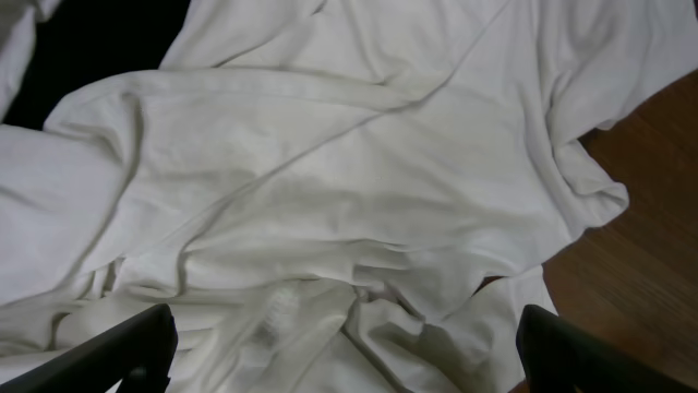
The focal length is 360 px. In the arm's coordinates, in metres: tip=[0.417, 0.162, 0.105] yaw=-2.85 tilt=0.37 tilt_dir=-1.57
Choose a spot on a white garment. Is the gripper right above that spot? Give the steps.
White garment: at (364, 159)
Where the gripper would land: (328, 241)
Error right in the image: about 0.021 m
Error up in the image: about 0.044 m
Image right, in the arm's axes = (cos(yaw), sin(yaw)) = (cos(-2.85), sin(-2.85)) = (-0.958, -0.287)
Image up, in the arm's axes = (-sin(yaw), cos(yaw)) = (0.287, -0.958)
Move = error right * image right + error up * image up = 0.021 * (-0.958, -0.287) + 0.044 * (0.287, -0.958) = (-0.007, -0.048) m
New position = tip + move = (0.417, 0.162) + (-0.007, -0.048) = (0.410, 0.114) m
Length of the move = sqrt((-0.007)^2 + (-0.048)^2) = 0.049 m
Lined up (within 0.02 m)? 0.049 >= 0.02, so no
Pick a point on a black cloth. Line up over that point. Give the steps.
Black cloth: at (105, 38)
Where the gripper would land: (328, 241)
Error right in the image: about -0.108 m
Error up in the image: about 0.100 m
Image right, in the arm's axes = (cos(yaw), sin(yaw)) = (cos(-2.85), sin(-2.85)) = (-0.958, -0.287)
Image up, in the arm's axes = (-sin(yaw), cos(yaw)) = (0.287, -0.958)
Move = error right * image right + error up * image up = -0.108 * (-0.958, -0.287) + 0.100 * (0.287, -0.958) = (0.132, -0.065) m
New position = tip + move = (0.417, 0.162) + (0.132, -0.065) = (0.549, 0.097) m
Length of the move = sqrt(0.132^2 + (-0.065)^2) = 0.147 m
Lined up before moving (within 0.02 m)? 0.147 >= 0.02, so no
